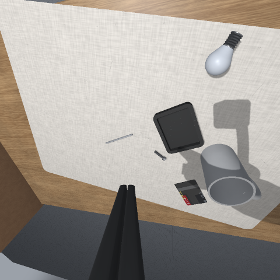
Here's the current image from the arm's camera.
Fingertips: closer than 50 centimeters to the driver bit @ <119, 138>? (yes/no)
Yes.
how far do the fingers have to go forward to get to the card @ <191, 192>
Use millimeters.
185 millimeters.
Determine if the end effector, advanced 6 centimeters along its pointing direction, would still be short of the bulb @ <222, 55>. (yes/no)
Yes.
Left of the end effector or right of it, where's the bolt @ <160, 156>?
Right.
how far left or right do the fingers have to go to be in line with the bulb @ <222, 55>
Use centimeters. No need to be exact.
12 centimeters right.
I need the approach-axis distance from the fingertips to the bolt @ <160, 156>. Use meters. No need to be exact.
0.19 meters.
